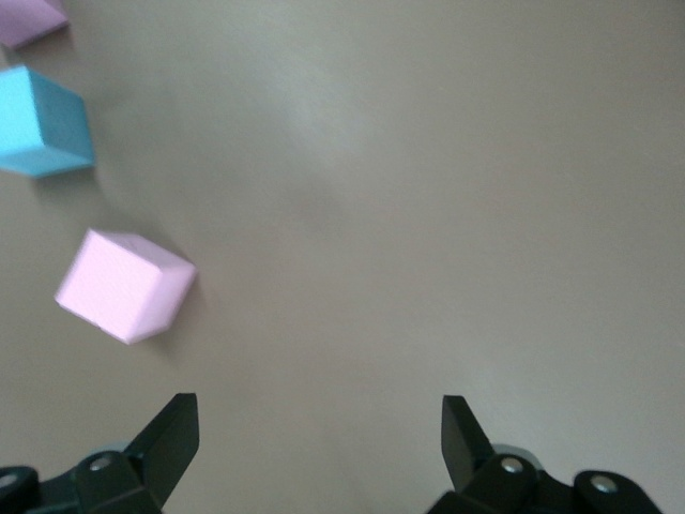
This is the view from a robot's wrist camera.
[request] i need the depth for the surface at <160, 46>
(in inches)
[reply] I'd say 14.2 inches.
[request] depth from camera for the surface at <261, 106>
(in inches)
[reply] The camera is 14.0 inches from the surface at <261, 106>.
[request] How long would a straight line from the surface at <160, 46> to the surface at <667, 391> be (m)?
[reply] ~0.522 metres
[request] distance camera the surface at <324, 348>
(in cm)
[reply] Roughly 35.6 centimetres from the viewpoint.
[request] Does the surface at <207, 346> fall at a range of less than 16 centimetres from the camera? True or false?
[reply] false
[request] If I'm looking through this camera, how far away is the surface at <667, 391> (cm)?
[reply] I'd say 34.1 centimetres.
